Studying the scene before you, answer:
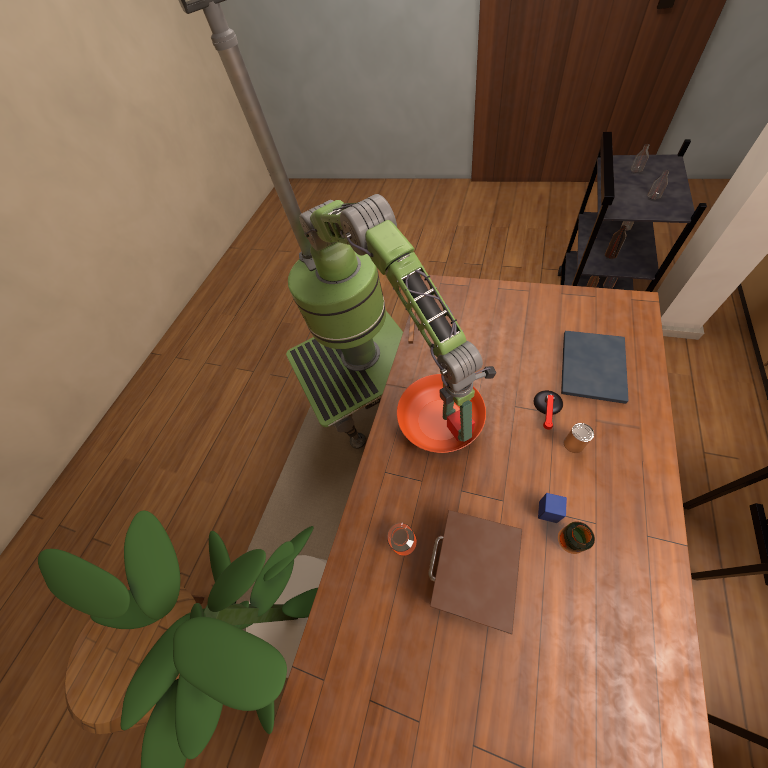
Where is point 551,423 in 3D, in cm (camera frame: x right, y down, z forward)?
(51.1, 12.1, 108.2)

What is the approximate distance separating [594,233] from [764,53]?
197.6 centimetres

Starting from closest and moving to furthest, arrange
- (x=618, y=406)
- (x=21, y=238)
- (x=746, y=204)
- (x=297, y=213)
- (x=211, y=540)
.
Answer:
1. (x=211, y=540)
2. (x=618, y=406)
3. (x=297, y=213)
4. (x=746, y=204)
5. (x=21, y=238)

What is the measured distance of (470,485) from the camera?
3.476 feet

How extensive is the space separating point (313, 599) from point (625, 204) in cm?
206.8

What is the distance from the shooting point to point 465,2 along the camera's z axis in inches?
93.64

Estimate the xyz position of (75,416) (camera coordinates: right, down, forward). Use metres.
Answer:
(-2.029, 0.214, 2.330)

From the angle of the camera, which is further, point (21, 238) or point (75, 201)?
point (75, 201)

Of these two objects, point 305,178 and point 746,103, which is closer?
point 746,103

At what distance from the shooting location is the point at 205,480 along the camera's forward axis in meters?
2.115

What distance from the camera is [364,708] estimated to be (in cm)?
83.0

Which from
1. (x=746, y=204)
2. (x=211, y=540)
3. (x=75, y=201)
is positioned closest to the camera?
(x=211, y=540)

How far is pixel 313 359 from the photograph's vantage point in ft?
5.907

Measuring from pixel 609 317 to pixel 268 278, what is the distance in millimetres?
2587

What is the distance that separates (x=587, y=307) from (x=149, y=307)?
2.908 meters

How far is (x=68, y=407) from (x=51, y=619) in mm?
1199

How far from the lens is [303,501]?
1946 millimetres

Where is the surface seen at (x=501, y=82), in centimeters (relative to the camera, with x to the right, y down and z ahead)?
(87.5, -224.5, 263.8)

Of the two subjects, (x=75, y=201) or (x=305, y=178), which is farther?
(x=305, y=178)

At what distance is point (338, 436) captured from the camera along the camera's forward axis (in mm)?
2121

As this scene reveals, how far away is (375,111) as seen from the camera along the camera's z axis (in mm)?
3084

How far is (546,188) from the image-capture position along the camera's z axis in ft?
10.093

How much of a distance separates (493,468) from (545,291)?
772 mm
